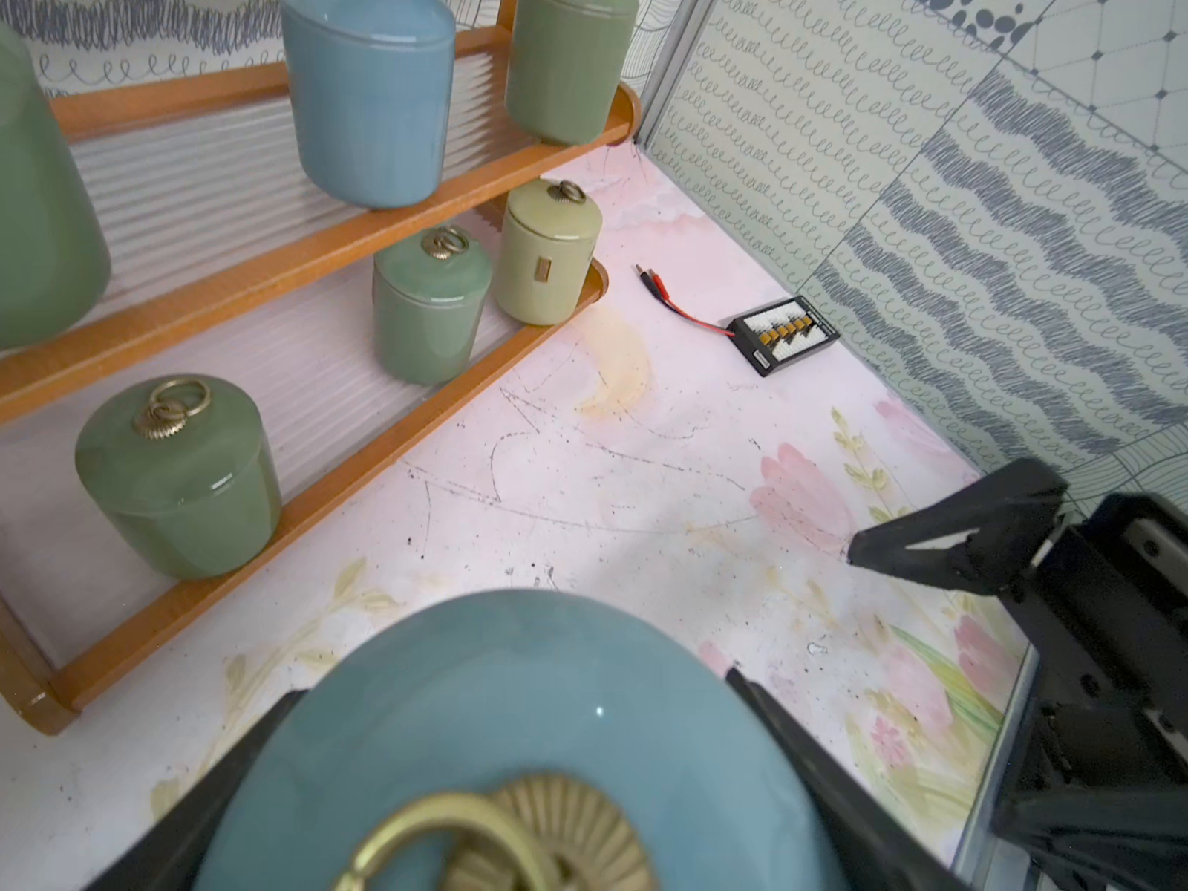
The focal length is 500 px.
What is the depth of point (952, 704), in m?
0.396
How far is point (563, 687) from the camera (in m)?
0.063
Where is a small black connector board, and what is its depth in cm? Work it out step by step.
Position in the image: (785, 329)
Edge pixels: (769, 304), (796, 360)
Span in pixels = √((796 − 769)² + (360 − 304)²) = 62 px
Real span ≈ 7.1 cm
Distance = focal length × real span ÷ span in pixels = 500 × 7.1 ÷ 62 = 57.3 cm
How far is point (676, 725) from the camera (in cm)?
6.4
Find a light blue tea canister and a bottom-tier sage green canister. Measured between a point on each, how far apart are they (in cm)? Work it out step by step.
Light blue tea canister: at (369, 50), depth ≈ 20.2 cm
Bottom-tier sage green canister: at (171, 450), depth ≈ 22.1 cm
Difference in the image plane ≈ 17.8 cm
Depth difference = 22.1 − 20.2 = 1.9 cm
Distance = √(difference in the image plane² + depth difference²) = √(17.8² + 1.9²) = 17.9 cm
